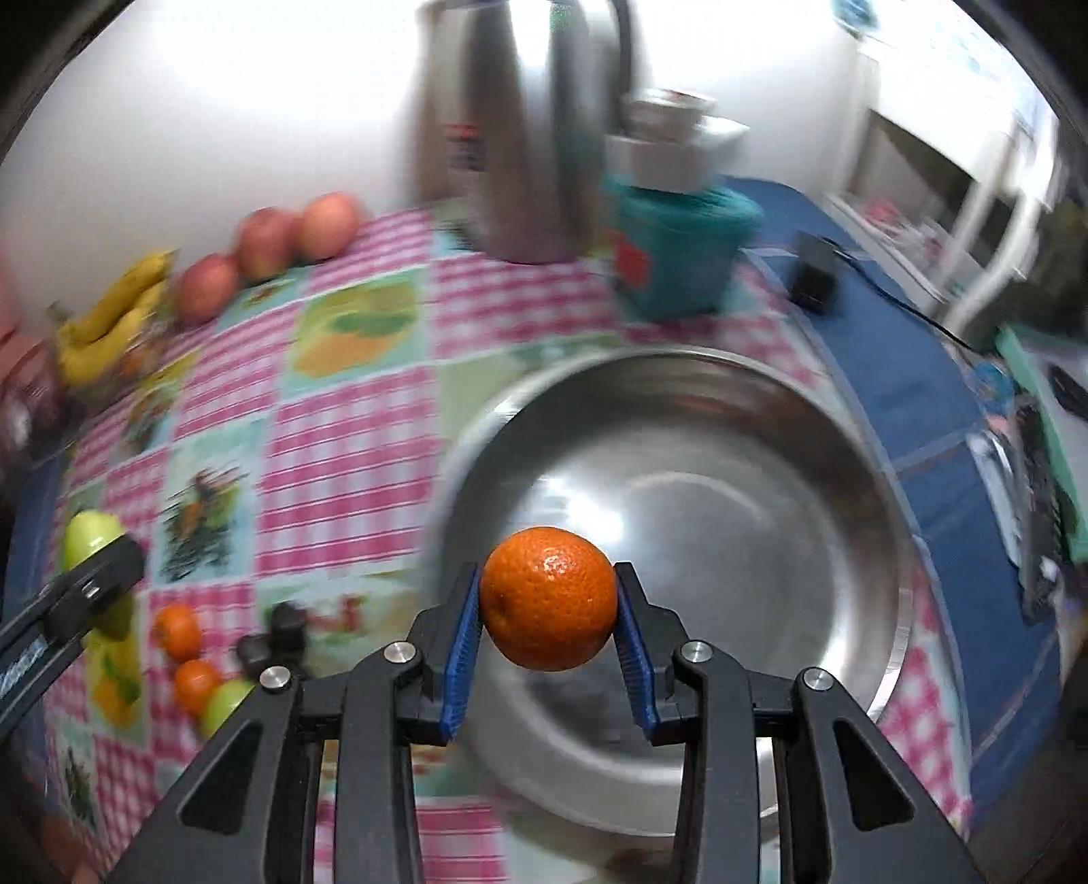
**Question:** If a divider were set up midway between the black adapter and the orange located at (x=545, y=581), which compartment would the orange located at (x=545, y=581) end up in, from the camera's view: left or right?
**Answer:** left

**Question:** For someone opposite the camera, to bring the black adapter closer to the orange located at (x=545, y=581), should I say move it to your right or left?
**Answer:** right

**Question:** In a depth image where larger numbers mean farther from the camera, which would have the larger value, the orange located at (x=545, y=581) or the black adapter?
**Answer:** the black adapter

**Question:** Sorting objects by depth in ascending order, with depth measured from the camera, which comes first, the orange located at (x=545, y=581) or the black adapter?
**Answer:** the orange

